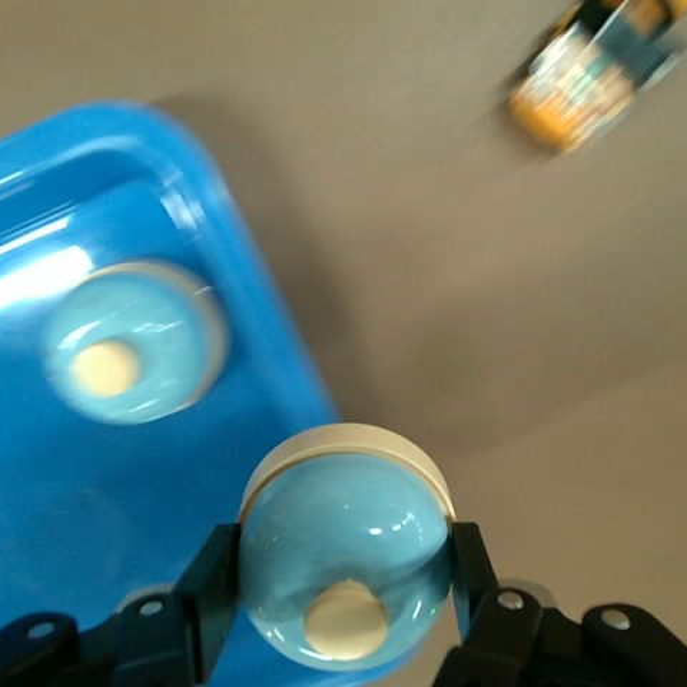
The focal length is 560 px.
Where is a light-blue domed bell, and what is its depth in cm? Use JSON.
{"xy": [345, 551], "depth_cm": 12.7}
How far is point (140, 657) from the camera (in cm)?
9.1
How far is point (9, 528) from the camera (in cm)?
25.7
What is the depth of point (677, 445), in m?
0.259
